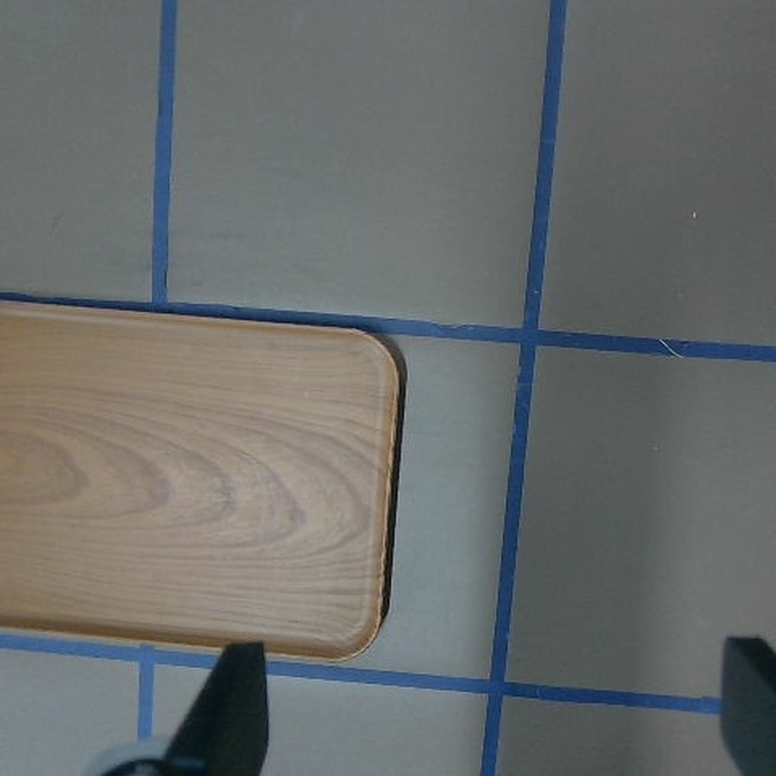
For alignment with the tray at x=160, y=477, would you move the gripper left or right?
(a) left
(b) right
a

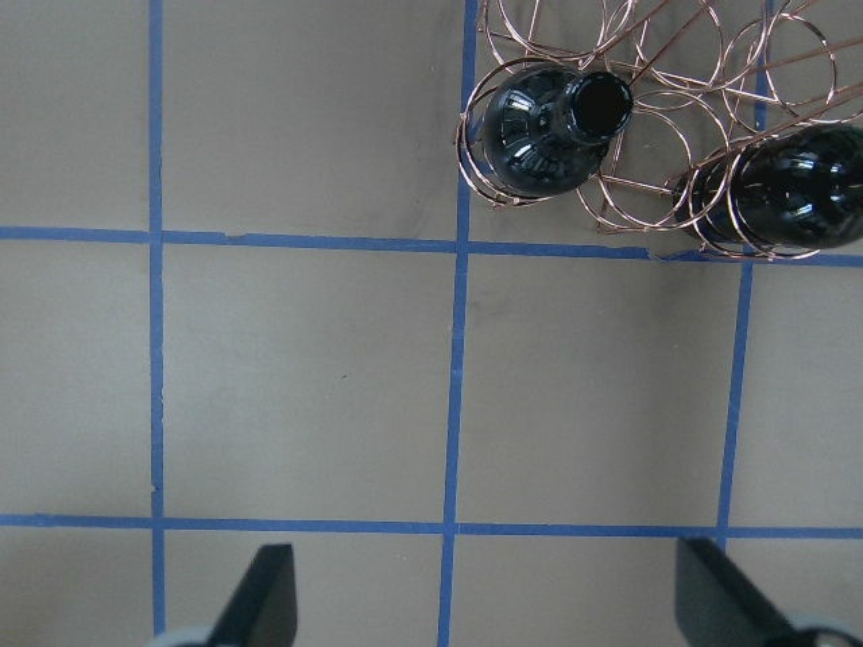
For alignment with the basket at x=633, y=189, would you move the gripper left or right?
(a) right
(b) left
a

